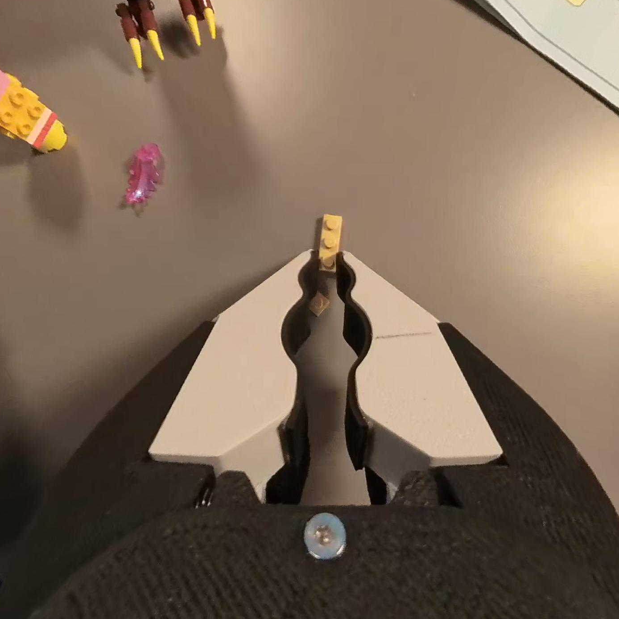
Prompt: In this picture, how far from the camera is the surface at [372, 397], in inches? Leave out the unit.
Response: 3.0

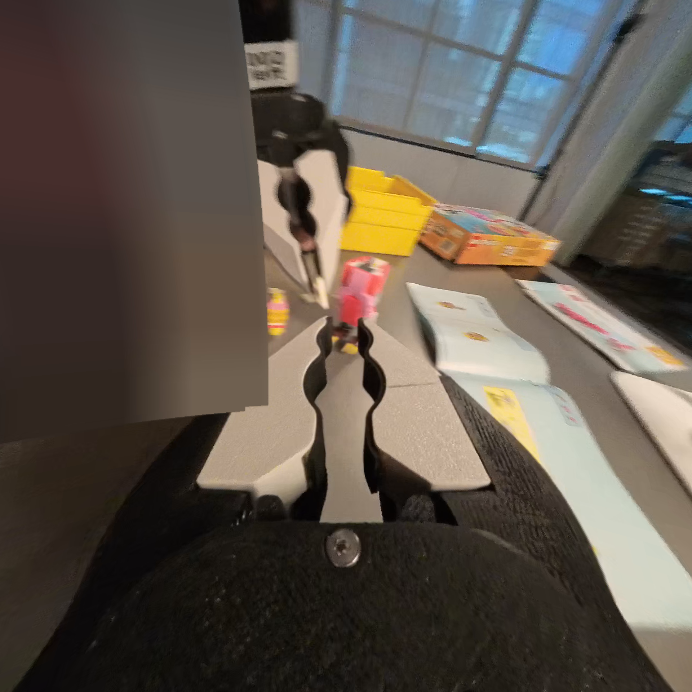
Prompt: In this picture, how far from the camera is the surface at [666, 549], in inches? Leave out the unit.
Response: 7.8

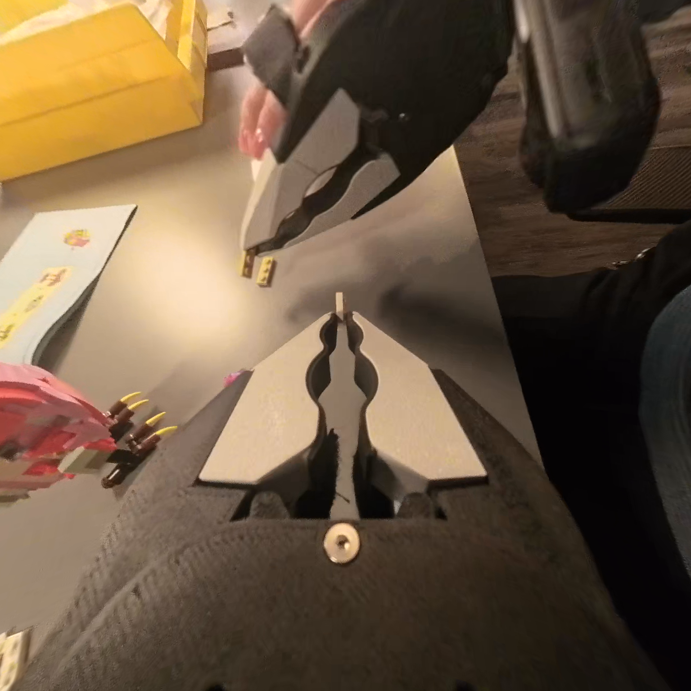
Prompt: In this picture, how far from the camera is the surface at [295, 480], in inches? Leave out the unit.
Response: 2.7

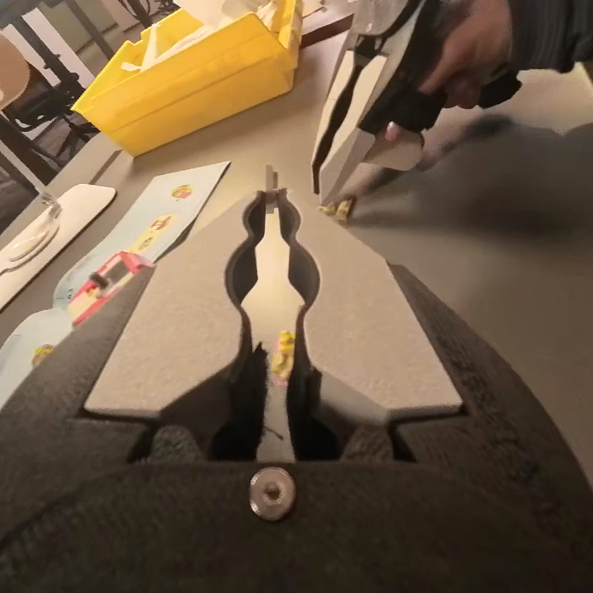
Prompt: In this picture, how far from the camera is the surface at [213, 131], in inches? Leave out the unit.
Response: 18.2

